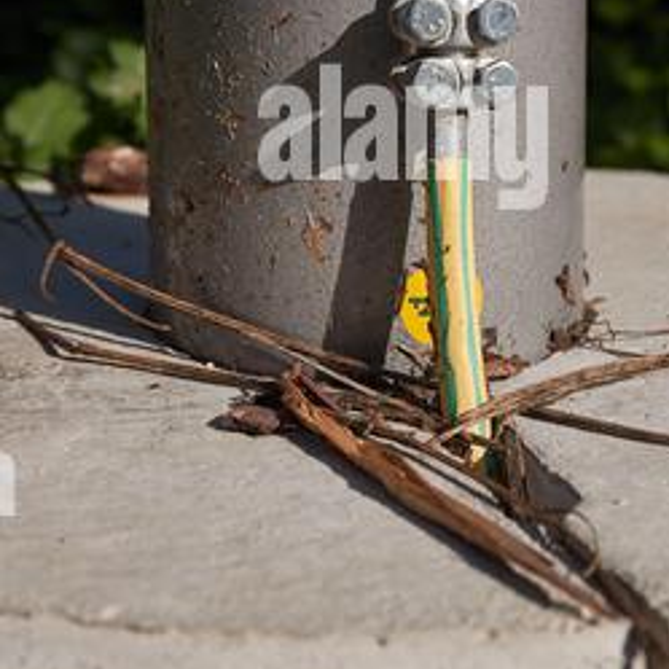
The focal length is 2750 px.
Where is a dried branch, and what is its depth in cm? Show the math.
Position in the image: (433, 501)
Edge pixels: (283, 396), (605, 616)
Span in pixels = √((605 − 283)² + (616 − 396)²) = 390 px
Actual span ≈ 8.8 cm
Depth = focal length × actual span / span in pixels = 2750 × 8.8 / 390 = 62.1 cm
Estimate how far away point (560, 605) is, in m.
0.576
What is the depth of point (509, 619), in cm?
57.0
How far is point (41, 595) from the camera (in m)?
0.580
